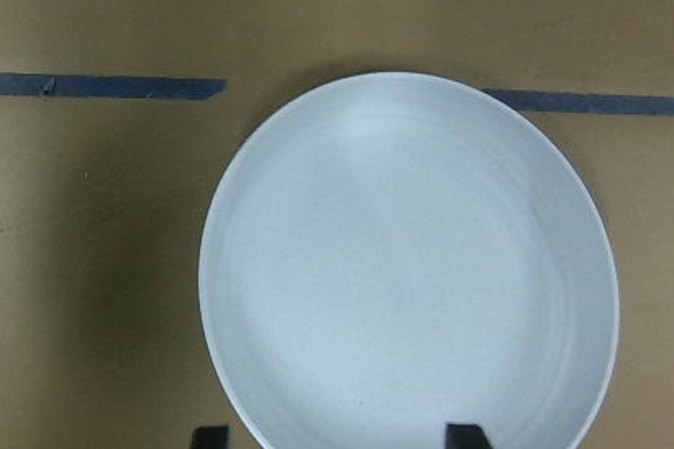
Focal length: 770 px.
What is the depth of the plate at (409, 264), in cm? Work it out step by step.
Physical size ≈ 19.9 cm
Opposite edges: (214, 360), (604, 228)
Size in pixels = √((604 - 214)² + (360 - 228)²) = 412 px
Depth = focal length · physical size / size in pixels = 770 · 19.9 / 412 = 37.2 cm
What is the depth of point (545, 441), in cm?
38.3
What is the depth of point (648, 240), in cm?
41.2
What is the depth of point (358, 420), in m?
0.393
